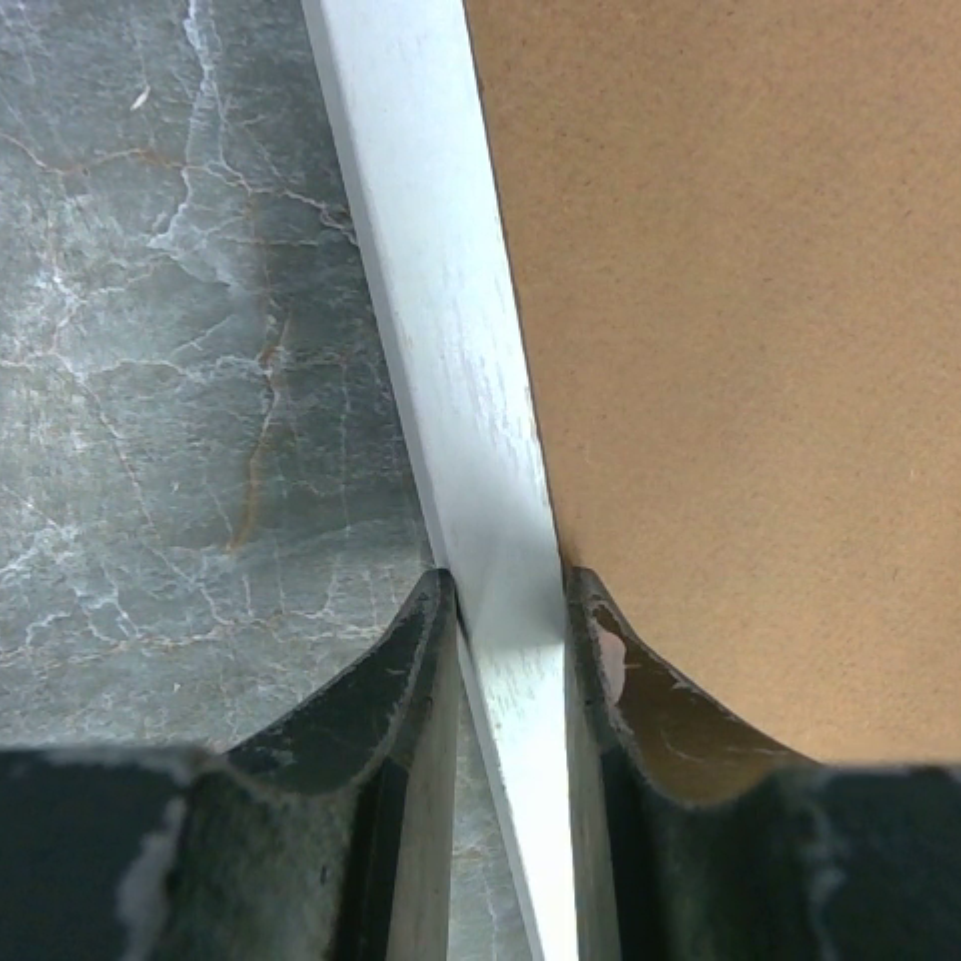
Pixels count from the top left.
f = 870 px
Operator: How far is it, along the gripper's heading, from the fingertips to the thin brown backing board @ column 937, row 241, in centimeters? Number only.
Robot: 4.7
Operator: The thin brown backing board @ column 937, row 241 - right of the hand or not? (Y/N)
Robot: Y
